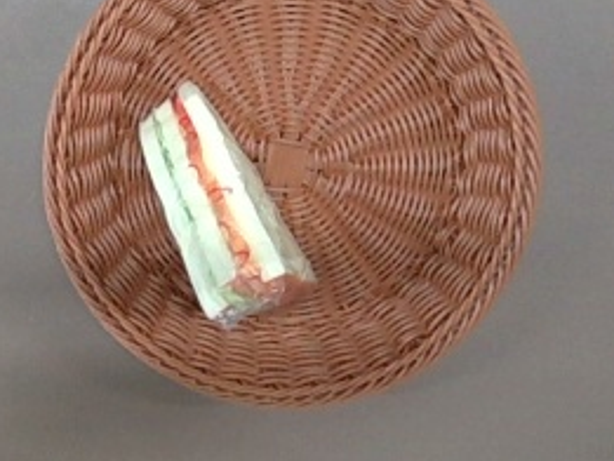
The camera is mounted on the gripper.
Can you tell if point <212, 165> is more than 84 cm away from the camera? no
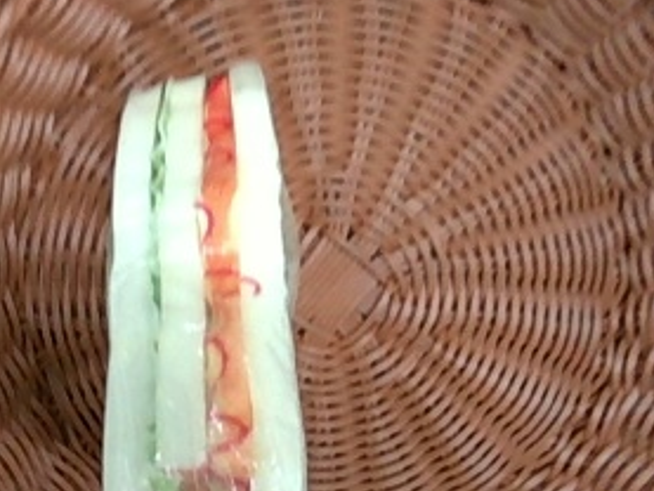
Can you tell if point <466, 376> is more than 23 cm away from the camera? yes
